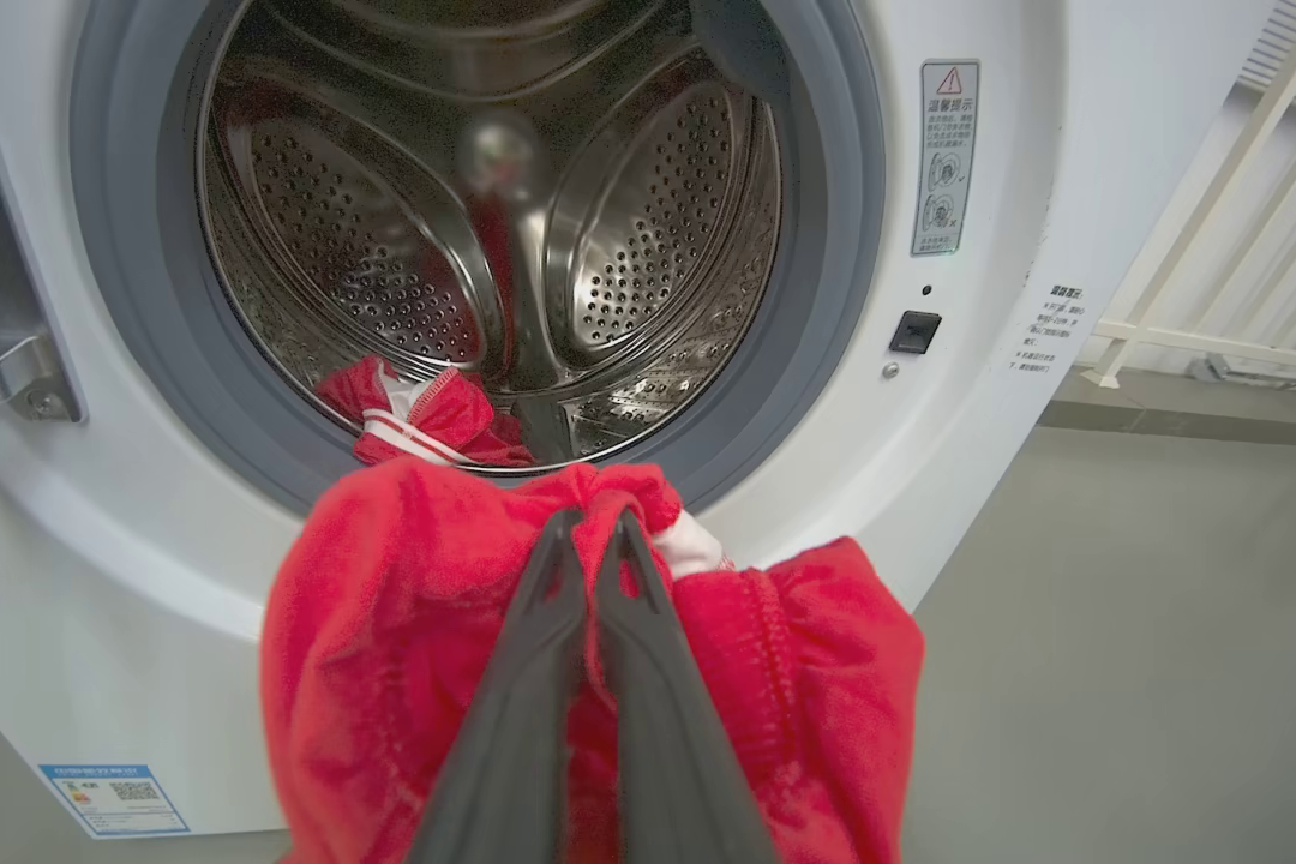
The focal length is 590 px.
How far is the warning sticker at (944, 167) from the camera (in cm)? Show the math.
Physical size ≈ 8.1 cm
Edge pixels: (940, 255), (951, 61)
Size in the image = √((951 - 940)² + (255 - 61)²) = 194 px
Depth = focal length × physical size / size in the image = 590 × 8.1 / 194 = 24.6 cm
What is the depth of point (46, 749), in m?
0.33
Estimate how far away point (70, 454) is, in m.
0.25
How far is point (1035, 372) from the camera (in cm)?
29.9
